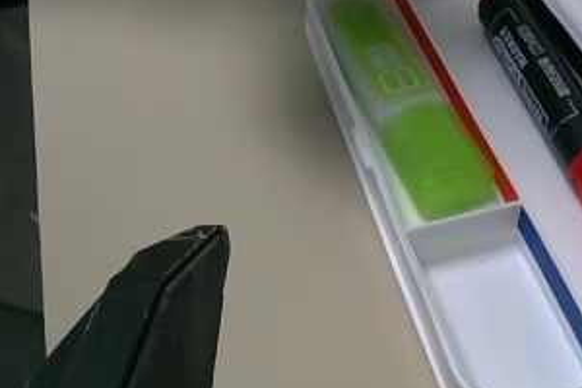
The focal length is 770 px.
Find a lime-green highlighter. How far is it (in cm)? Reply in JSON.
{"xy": [437, 161], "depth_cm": 23.4}
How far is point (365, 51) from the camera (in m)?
0.271
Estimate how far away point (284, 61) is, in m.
0.285
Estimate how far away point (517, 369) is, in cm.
19.3
